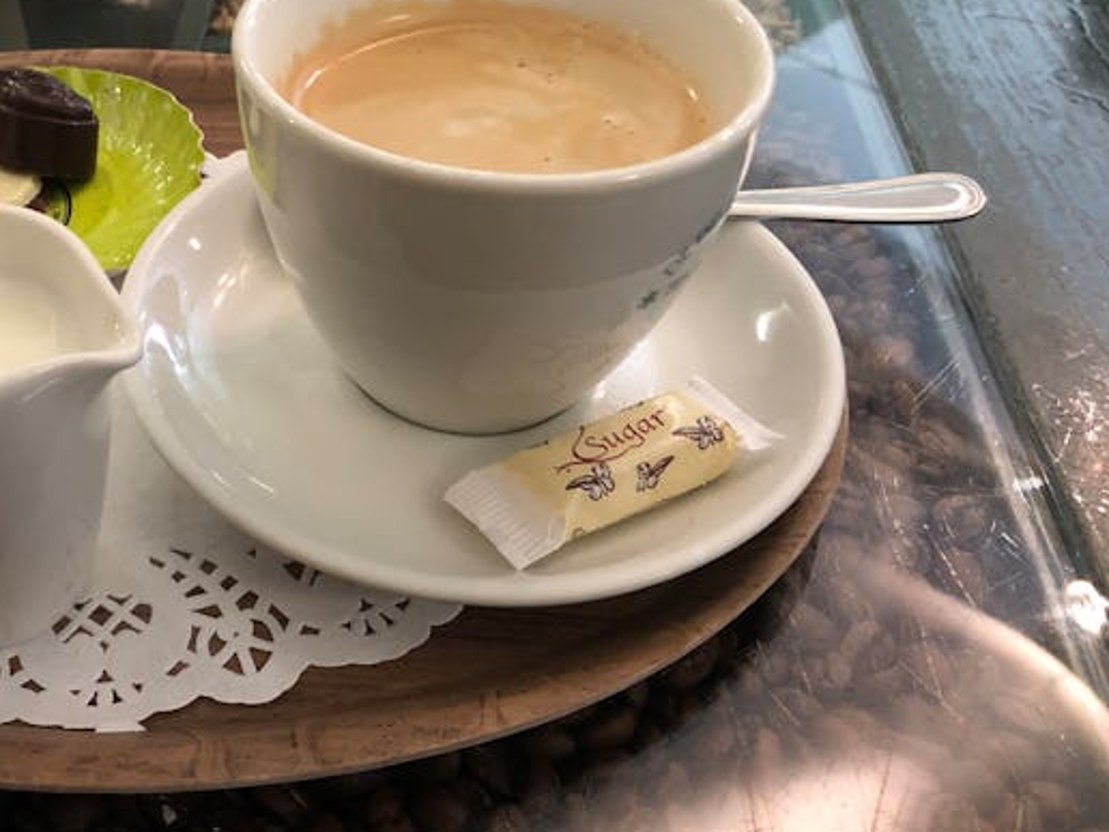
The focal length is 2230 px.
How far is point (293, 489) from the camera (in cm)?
43.7
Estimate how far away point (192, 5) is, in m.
0.64
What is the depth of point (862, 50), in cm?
60.9
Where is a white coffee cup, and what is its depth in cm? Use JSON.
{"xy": [469, 235], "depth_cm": 40.3}
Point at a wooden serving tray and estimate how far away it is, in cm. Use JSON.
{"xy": [192, 738], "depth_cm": 39.9}
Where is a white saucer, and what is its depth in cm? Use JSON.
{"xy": [400, 474], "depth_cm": 44.4}
